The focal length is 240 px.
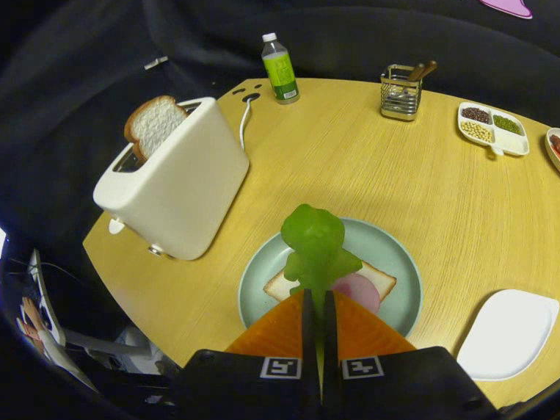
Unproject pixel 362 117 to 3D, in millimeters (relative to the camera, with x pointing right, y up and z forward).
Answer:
(168, 224, 452)

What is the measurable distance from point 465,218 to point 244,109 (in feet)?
1.977

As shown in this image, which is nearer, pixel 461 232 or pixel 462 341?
pixel 462 341

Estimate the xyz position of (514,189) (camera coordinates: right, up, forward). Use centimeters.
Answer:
(36.8, 3.2, 24.6)

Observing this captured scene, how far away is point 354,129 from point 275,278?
0.354 meters

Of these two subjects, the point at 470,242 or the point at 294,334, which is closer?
the point at 294,334

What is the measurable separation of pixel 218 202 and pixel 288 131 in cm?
24.8

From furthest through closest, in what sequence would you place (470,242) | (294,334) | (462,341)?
(470,242) > (462,341) > (294,334)

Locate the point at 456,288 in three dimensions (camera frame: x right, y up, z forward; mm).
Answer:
(197, -110, 208)

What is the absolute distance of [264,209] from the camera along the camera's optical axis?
36.2 centimetres

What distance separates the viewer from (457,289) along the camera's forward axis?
207 millimetres

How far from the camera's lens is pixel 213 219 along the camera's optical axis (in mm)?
333

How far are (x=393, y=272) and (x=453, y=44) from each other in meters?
0.601

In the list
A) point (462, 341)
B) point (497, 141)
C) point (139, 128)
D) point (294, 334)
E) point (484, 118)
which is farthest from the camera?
point (484, 118)

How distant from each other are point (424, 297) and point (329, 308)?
0.563 ft

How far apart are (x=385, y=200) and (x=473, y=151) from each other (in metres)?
0.221

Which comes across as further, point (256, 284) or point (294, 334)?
point (256, 284)

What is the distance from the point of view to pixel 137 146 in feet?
0.841

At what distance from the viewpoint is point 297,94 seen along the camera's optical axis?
54.7 centimetres

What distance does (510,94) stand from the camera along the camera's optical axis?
0.321m

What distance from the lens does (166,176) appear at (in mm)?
248

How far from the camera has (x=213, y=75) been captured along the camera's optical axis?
2.706ft

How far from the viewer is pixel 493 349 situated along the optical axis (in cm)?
13.7
